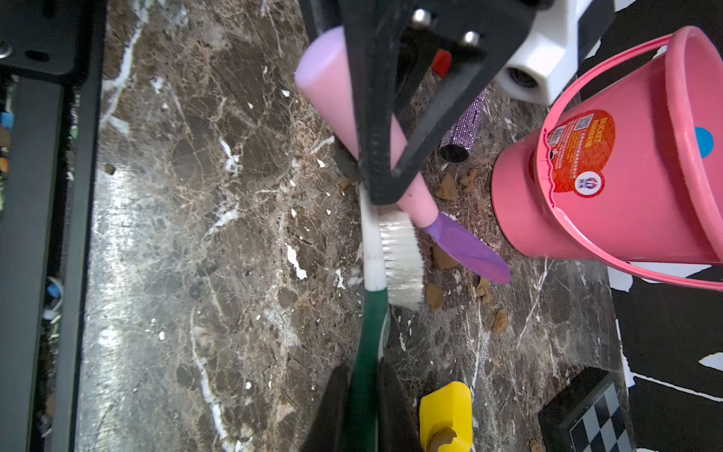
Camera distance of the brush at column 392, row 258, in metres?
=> 0.119 m
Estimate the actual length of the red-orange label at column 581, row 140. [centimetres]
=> 8.0 cm
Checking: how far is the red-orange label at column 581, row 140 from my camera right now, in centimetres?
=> 24.6 cm
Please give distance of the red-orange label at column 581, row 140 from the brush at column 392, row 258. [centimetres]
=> 25.5 cm
